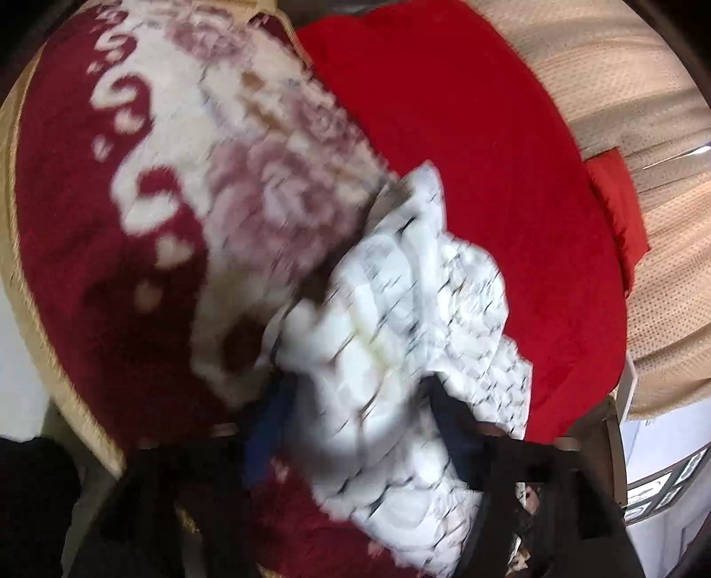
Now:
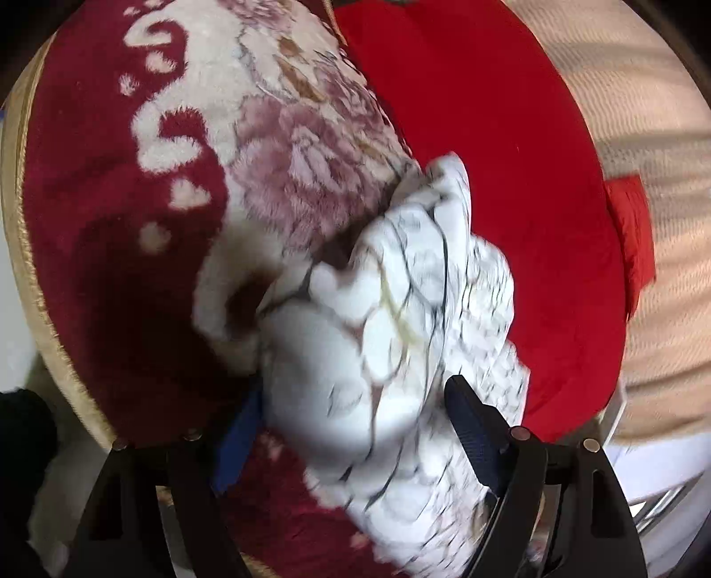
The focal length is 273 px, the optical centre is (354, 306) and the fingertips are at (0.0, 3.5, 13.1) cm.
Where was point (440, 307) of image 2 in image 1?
[410, 327]
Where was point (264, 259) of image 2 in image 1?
[249, 303]
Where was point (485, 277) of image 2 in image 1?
[472, 280]
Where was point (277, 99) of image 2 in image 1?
[244, 142]
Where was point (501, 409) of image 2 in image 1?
[505, 406]
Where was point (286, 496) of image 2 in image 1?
[297, 514]
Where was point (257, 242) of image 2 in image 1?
[241, 287]
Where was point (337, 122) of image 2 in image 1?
[305, 154]
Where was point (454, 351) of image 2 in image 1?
[439, 360]
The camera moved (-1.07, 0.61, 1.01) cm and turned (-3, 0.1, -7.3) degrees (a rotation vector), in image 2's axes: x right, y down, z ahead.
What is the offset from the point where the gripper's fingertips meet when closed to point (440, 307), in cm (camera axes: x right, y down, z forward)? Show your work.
Match in image 1: (410, 327)
Lens distortion: small
Without the rotation = (410, 327) rotated by (3, -0.1, 7.3) degrees = (407, 320)
Disparity in x = 407 - 440 = -33 px
Pixels from centre = 407 - 354 = 53 px
Depth = (focal length * move right - pixels from centre * move ahead) / disparity = (273 * (-1.07) - 53 * 1.01) / (-33) = (-292.11 - 53.53) / (-33) = -345.64 / (-33) = 10.5 cm
Right of the camera = (x - centre x) * depth / focal length = (440 - 354) * 10.5 / 273 = 3.3 cm
Down from the camera = (y - centre y) * depth / focal length = (307 - 306) * 10.5 / 273 = 0.0 cm
From the fingertips = (right, down, depth) - fingertips = (3.3, 0.0, 10.5) - (0.0, 3.5, 13.1) = (3.3, -3.5, -2.6) cm
Between the fingers? no
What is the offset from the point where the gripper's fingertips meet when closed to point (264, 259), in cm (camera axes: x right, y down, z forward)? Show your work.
Match in image 1: (249, 303)
Lens distortion: too large to triangulate
Depth ≈ 12.0 cm
Right of the camera = (x - centre x) * depth / focal length = (264 - 354) * 12.0 / 273 = -4.0 cm
Down from the camera = (y - centre y) * depth / focal length = (259 - 306) * 12.0 / 273 = -2.1 cm
From the fingertips = (right, down, depth) - fingertips = (-4.0, -2.1, 12.0) - (0.0, 3.5, 13.1) = (-4.0, -5.6, -1.1) cm
Between the fingers? no
